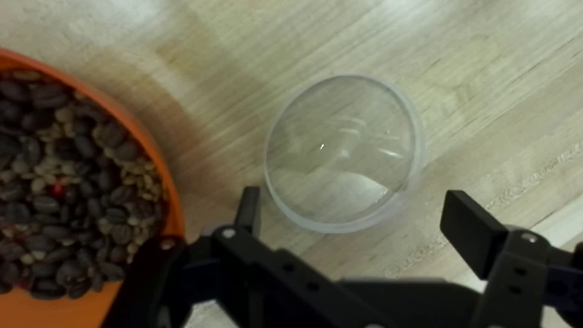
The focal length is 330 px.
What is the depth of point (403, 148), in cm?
16.5
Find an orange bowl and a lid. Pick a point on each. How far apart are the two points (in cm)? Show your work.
Orange bowl: pixel (25, 311), depth ≈ 14.6 cm
Lid: pixel (343, 165), depth ≈ 16.3 cm
Offset in the image plane ≈ 15.5 cm
Depth offset = 16.3 − 14.6 = 1.7 cm
Total distance = √(offset in the image plane² + depth offset²) = √(15.5² + 1.7²) = 15.6 cm
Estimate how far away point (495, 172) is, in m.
0.180
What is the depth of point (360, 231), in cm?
17.7
